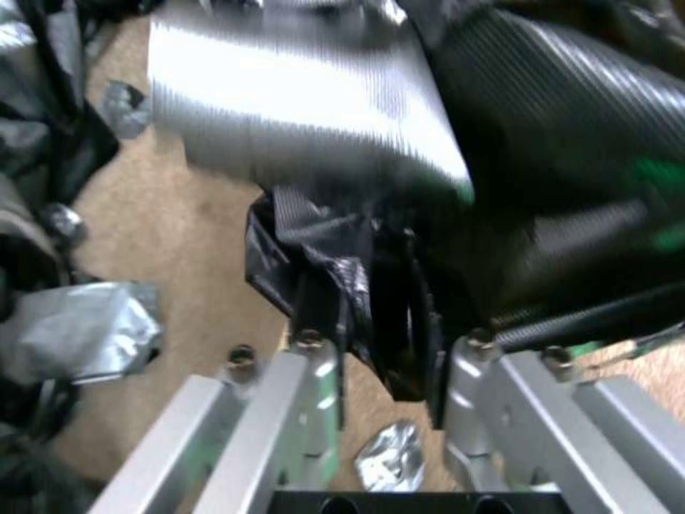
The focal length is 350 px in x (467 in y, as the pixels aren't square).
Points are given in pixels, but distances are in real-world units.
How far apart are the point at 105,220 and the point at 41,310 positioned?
0.351 ft

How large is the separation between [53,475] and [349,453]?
0.716ft

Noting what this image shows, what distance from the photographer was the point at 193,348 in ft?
1.080

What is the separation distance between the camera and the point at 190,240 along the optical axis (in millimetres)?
359

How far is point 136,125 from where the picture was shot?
0.391 meters

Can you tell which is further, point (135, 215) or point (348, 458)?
point (135, 215)

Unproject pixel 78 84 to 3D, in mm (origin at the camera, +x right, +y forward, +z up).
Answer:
(-286, 378, 142)

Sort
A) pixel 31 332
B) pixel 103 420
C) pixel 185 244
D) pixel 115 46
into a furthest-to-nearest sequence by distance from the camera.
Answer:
pixel 115 46 > pixel 185 244 > pixel 103 420 > pixel 31 332

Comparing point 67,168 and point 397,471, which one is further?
point 67,168

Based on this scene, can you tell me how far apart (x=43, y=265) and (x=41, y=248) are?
0.036ft

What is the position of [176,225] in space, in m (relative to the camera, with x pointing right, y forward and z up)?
(-0.171, 0.363, 0.025)

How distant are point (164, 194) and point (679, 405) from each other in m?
0.534

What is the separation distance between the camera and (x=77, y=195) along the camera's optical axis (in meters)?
0.360

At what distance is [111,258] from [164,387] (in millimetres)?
116

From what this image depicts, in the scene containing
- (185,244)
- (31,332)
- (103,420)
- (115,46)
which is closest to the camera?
(31,332)

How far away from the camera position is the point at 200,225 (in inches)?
14.34

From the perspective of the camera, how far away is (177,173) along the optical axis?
14.95 inches

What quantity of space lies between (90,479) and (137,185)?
0.707ft

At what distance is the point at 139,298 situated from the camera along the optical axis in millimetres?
310

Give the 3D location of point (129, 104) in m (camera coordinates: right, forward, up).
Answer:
(-0.241, 0.395, 0.131)

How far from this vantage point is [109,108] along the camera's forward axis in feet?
1.285

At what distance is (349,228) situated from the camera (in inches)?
4.62
